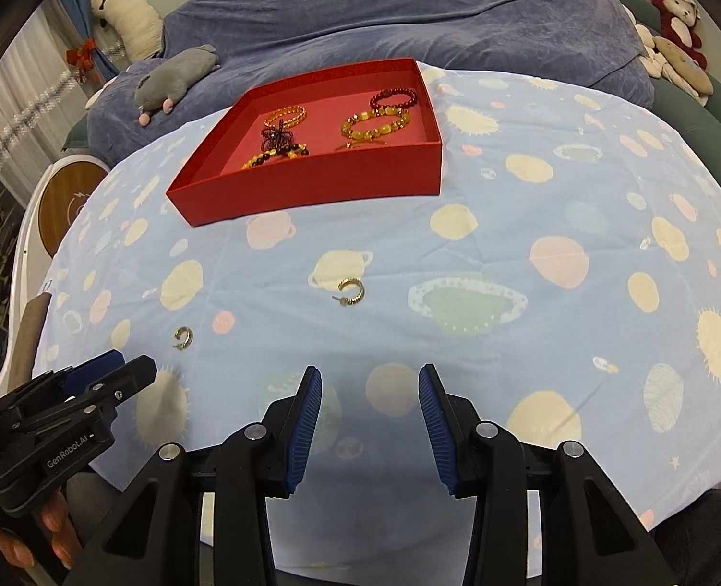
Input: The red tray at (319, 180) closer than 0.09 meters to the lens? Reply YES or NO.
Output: NO
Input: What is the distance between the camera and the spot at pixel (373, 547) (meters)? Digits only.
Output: 0.11
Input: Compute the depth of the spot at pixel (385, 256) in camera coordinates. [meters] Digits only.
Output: 0.20
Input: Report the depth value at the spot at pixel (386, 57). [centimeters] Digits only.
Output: 65
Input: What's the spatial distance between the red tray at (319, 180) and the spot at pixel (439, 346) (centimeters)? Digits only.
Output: 15
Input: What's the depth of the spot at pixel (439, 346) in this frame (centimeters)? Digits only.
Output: 16
